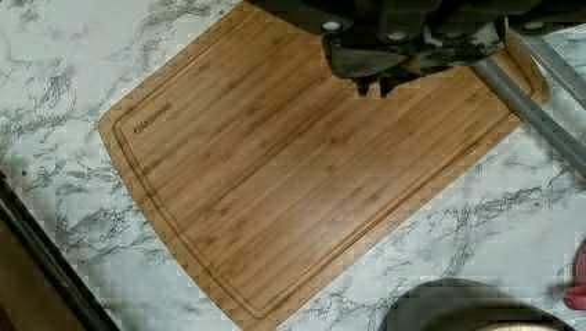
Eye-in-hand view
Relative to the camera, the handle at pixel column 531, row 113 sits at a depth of 16 in.
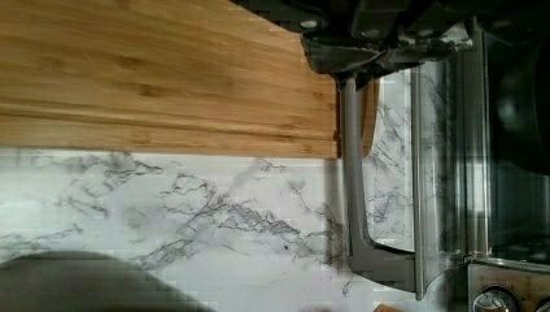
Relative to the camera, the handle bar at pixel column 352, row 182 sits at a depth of 13 in.
